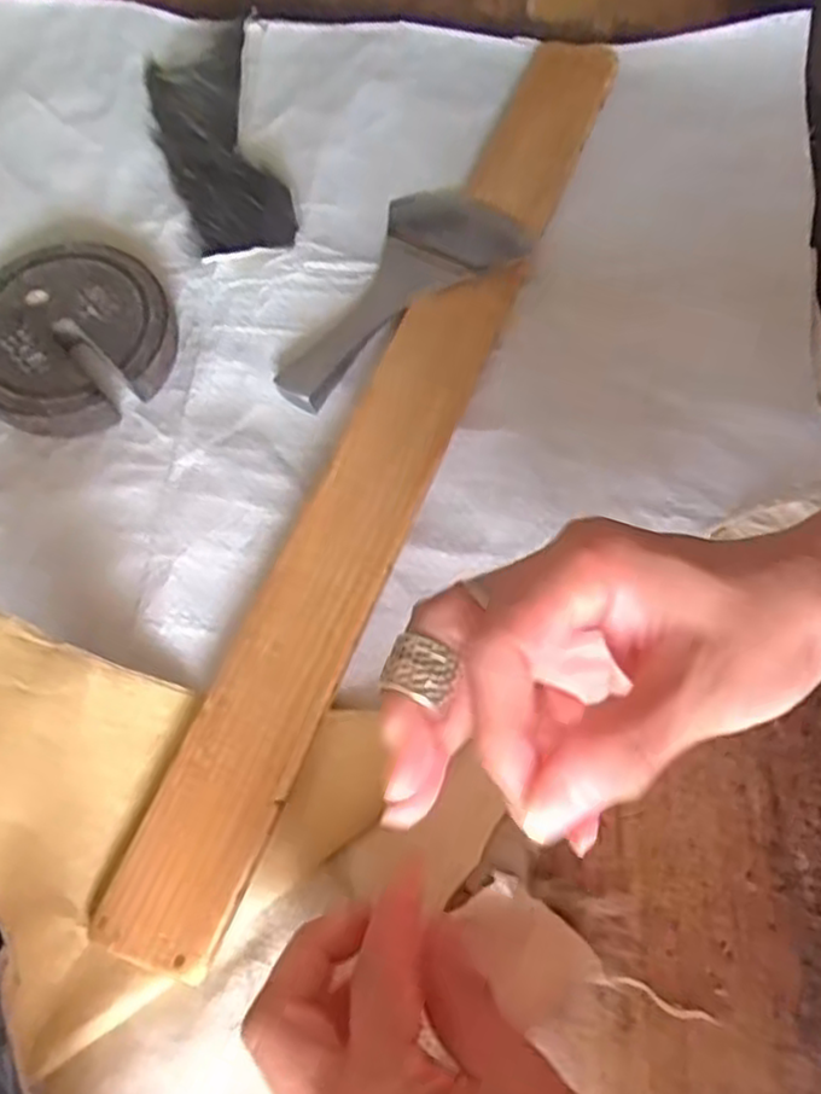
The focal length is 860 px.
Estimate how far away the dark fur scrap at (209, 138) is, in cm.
45.7
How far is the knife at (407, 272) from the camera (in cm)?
42.2
